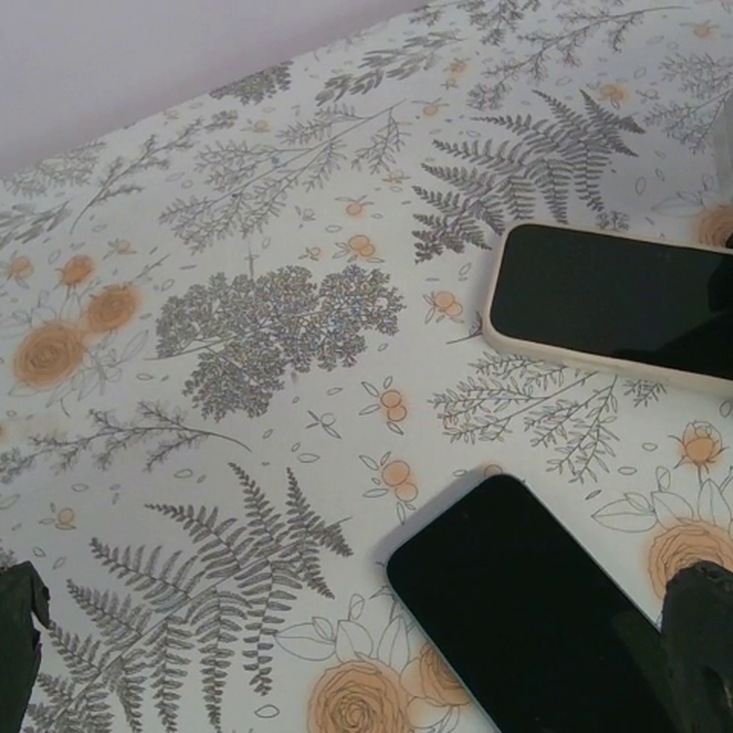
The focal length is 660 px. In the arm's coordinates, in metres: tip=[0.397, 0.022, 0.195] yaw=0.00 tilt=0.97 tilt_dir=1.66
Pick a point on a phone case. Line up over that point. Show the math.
Phone case: at (687, 381)
Where the gripper would land: (411, 693)
Offset right in the picture: about 0.132 m
Offset up in the picture: about 0.125 m
Picture right, in the arm's axes = (cos(yaw), sin(yaw)) = (cos(0.00), sin(0.00)) = (1.000, 0.000)
Picture up, in the arm's axes = (-sin(yaw), cos(yaw)) = (0.000, 1.000)
Move = offset right * picture right + offset up * picture up = 0.132 * (1.000, 0.000) + 0.125 * (0.000, 1.000) = (0.132, 0.125) m
Goal = tip + move = (0.397, 0.022) + (0.132, 0.125) = (0.529, 0.147) m
Length of the move = sqrt(0.132^2 + 0.125^2) = 0.182 m
Lined up already (within 0.02 m)? 0.182 >= 0.02, so no
